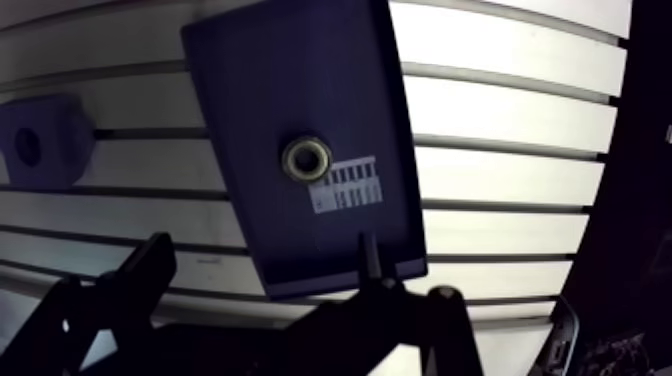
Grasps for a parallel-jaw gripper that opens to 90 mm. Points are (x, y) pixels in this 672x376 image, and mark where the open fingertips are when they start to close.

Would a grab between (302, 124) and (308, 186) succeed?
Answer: Yes

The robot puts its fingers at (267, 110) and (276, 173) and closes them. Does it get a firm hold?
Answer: No

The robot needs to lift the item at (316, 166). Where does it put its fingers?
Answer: [[268, 149], [346, 163]]

